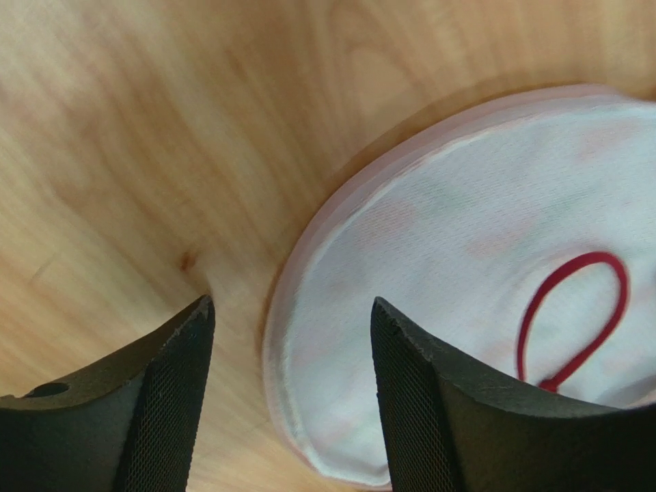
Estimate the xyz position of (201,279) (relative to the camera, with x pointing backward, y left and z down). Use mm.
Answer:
(-143, 42, 11)

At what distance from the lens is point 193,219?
0.131 metres

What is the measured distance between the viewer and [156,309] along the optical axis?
0.144m

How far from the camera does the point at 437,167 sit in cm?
14.3

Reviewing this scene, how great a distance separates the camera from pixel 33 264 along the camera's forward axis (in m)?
0.123

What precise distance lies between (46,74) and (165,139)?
3.1 cm

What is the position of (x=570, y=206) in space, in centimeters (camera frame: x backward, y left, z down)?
(-17.4, -9.1, -1.5)

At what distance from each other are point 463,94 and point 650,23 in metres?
0.064

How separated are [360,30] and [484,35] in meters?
0.038

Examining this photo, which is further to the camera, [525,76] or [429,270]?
[429,270]

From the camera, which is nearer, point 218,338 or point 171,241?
point 171,241

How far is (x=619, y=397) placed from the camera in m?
0.261

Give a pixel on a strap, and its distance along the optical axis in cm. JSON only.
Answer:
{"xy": [572, 318], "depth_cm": 21.4}

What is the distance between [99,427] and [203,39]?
9.0 centimetres

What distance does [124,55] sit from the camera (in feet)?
0.340

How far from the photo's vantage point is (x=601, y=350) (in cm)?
23.6

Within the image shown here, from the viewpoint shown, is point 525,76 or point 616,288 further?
point 616,288

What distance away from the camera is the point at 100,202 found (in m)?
0.120
